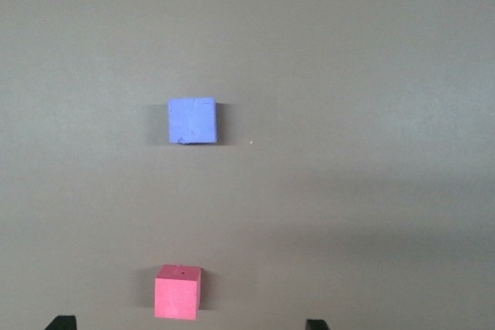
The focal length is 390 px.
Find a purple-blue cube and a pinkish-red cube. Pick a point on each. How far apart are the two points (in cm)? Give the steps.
Purple-blue cube: pixel (191, 115), depth ~ 51.4 cm
Pinkish-red cube: pixel (178, 282), depth ~ 54.8 cm
Offset in the image plane ~ 23.1 cm
Depth offset = 54.8 - 51.4 = 3.4 cm
Total distance = sqrt(offset in the image plane**2 + depth offset**2) = sqrt(23.1**2 + 3.4**2) = 23.3 cm
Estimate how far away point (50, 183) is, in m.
0.60
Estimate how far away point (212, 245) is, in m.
0.60
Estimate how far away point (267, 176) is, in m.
0.58
